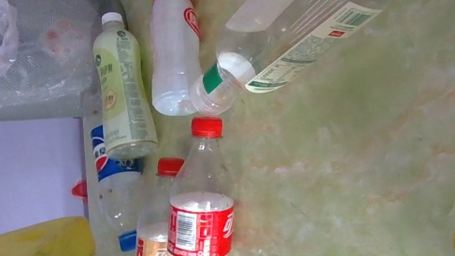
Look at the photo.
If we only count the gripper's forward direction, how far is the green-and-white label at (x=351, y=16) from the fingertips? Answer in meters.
0.157
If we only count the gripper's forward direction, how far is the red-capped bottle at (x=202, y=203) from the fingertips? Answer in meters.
0.188
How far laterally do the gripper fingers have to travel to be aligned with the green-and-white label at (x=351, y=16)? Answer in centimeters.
right 5.2
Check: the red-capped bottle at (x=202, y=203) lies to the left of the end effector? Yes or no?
yes
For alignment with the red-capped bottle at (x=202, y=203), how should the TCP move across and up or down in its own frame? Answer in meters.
left 0.060 / down 0.163
